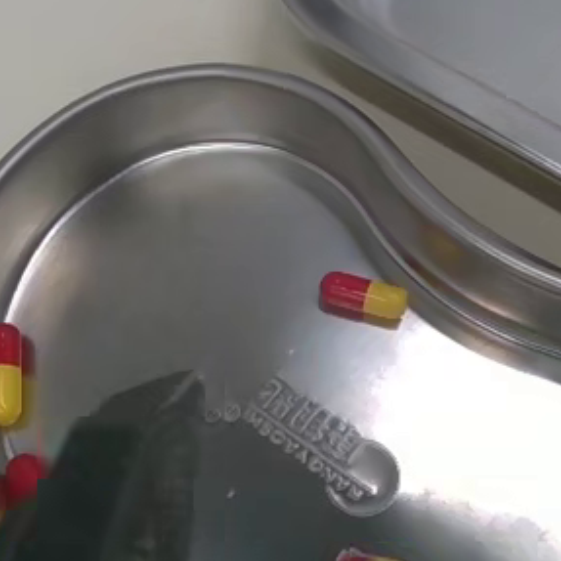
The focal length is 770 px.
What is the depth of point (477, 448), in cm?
15.0
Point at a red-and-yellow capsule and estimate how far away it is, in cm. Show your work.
Location: (356, 294)
Edge pixels: (320, 286), (405, 307)
Apparent span = √((405 - 320)² + (307 - 286)²) = 88 px
Real span ≈ 1.9 cm
Distance from the camera = focal length · real span / apparent span = 770 · 1.9 / 88 = 16.6 cm
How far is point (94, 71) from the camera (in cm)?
19.0
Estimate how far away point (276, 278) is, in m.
0.166
